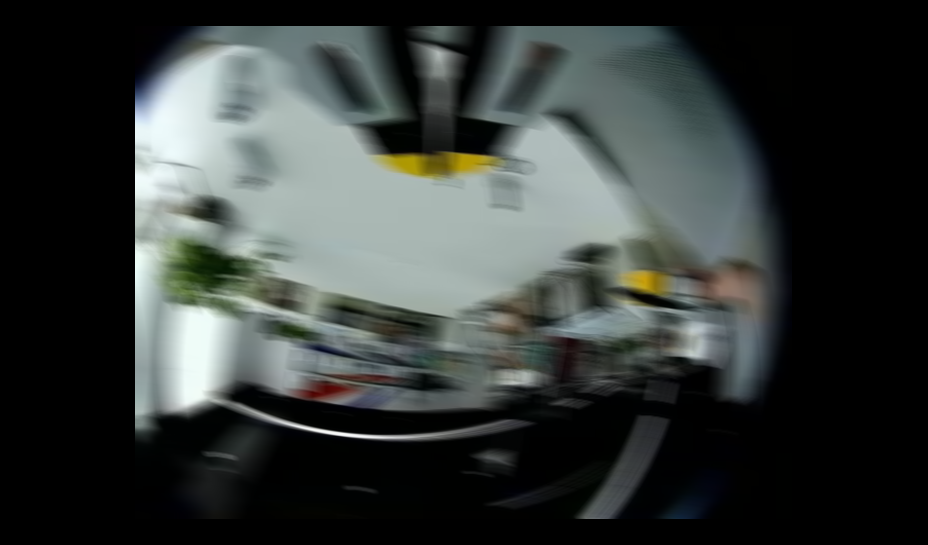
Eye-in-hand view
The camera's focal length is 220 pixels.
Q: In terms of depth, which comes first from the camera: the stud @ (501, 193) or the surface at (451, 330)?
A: The stud @ (501, 193)
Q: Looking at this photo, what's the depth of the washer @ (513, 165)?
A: 1.1 ft
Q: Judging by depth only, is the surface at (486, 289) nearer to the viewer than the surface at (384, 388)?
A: Yes
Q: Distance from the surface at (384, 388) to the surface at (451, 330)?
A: 9.7 ft
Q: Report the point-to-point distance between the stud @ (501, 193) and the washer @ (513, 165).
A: 0.2 ft
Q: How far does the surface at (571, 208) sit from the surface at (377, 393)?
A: 20.6 ft
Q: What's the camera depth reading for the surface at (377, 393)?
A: 17.0 ft
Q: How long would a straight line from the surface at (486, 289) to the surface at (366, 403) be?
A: 19.2 ft
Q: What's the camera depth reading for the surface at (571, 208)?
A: 1.3 ft
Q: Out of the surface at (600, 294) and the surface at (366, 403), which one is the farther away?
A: The surface at (366, 403)
